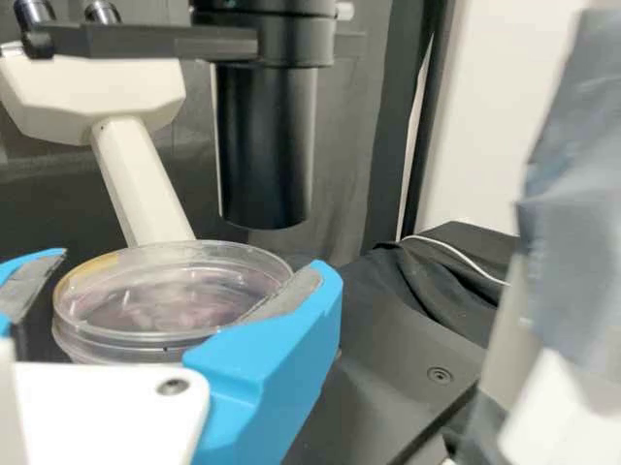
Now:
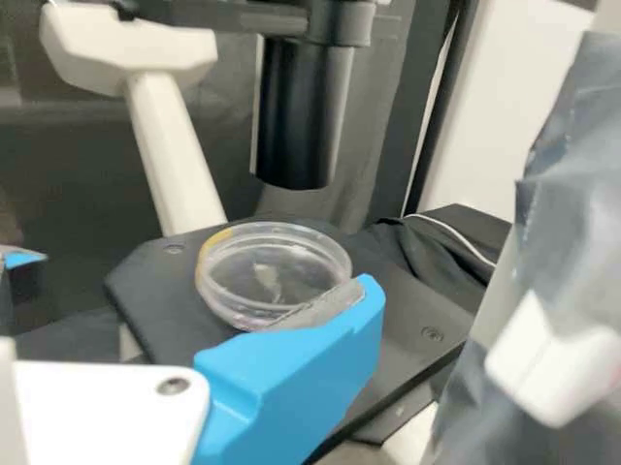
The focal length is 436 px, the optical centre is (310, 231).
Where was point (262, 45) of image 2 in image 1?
[214, 74]
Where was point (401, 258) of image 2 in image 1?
[402, 283]
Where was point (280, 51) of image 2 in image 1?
[235, 79]
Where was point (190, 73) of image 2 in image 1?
[158, 114]
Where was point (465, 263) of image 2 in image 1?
[469, 282]
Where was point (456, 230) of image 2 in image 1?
[456, 248]
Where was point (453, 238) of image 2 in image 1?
[454, 257]
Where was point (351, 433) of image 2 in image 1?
out of view
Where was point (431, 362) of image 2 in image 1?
[441, 411]
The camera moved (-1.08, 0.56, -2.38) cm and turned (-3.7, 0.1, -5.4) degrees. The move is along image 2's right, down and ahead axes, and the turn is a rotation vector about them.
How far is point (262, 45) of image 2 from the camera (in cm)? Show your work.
Same point in image 1: (214, 74)
Lens distortion: small
Corrected for the turn = (214, 74) rotated by (3.7, -0.1, 5.4) degrees = (228, 33)
Shift in x = 228 - 262 = -34 px
Pixels from centre = 228 - 310 = -82 px
Depth = (focal length * move right - pixels from centre * move ahead) / shift = (436 * (-1.08) - (-82) * (-2.38)) / (-34) = (-470.88 - 195.16) / (-34) = -666.04 / (-34) = 19.6 cm
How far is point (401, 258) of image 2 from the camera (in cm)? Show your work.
Same point in image 1: (402, 283)
Lens distortion: small
Corrected for the turn = (402, 283) rotated by (3.7, -0.1, 5.4) degrees = (397, 263)
Shift in y = 263 - 258 = 5 px, too small to triangulate
Depth ~ 67.1 cm
